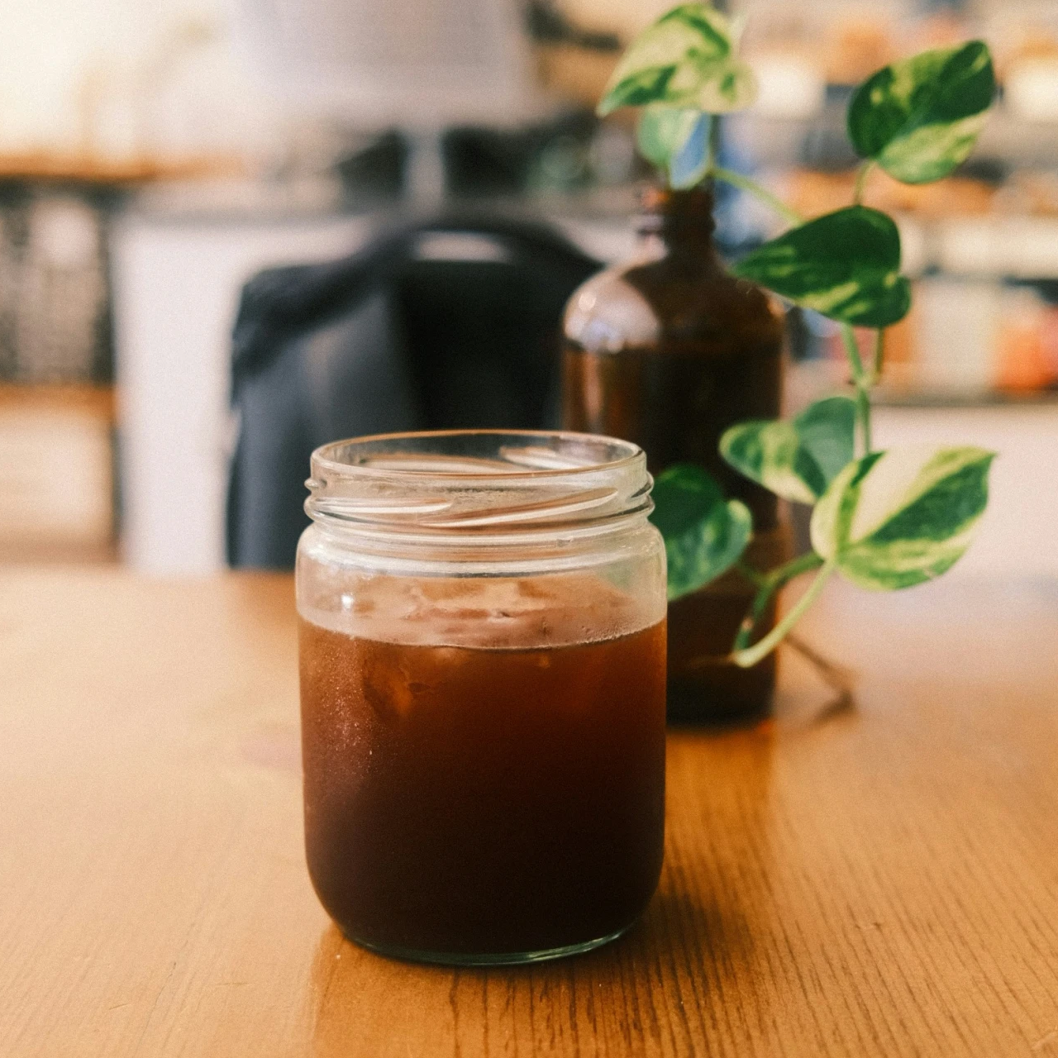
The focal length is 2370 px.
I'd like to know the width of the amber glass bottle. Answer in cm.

6.3 cm

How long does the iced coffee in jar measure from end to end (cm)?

12.5 cm

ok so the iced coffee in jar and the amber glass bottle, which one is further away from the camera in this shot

the amber glass bottle

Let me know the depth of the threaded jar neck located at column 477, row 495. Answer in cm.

55.5 cm

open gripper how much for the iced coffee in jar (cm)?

8.5 cm

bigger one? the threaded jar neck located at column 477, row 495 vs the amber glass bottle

the amber glass bottle

